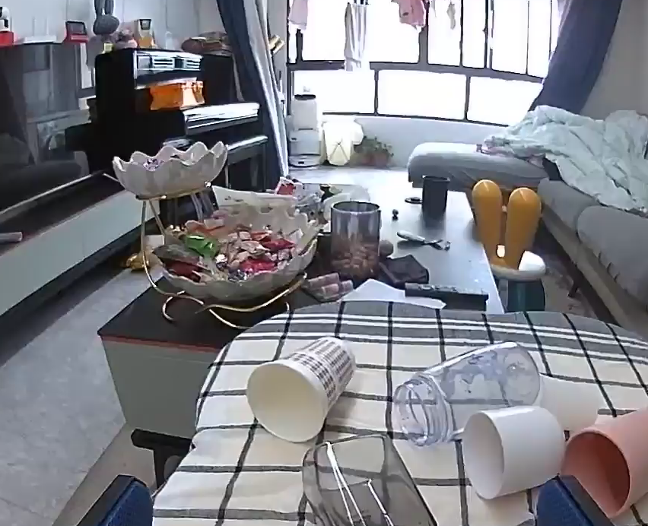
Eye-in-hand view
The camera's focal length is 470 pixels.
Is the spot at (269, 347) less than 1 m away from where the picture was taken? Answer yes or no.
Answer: Yes
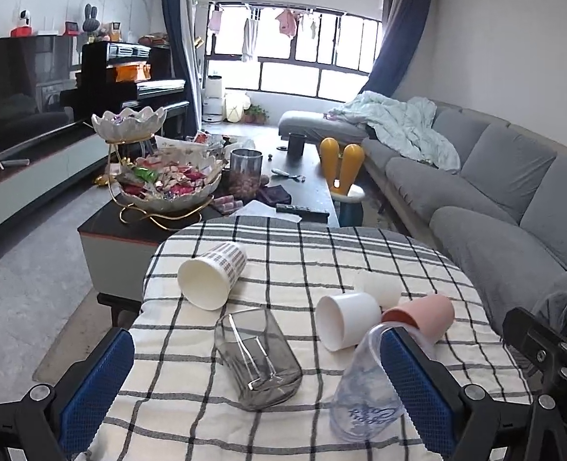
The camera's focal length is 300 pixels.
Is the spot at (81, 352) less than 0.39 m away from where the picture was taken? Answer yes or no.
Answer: No
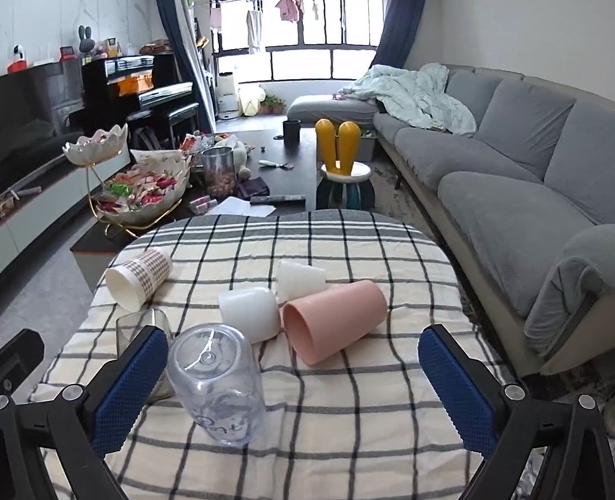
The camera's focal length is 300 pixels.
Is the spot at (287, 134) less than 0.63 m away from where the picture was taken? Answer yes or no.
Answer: No
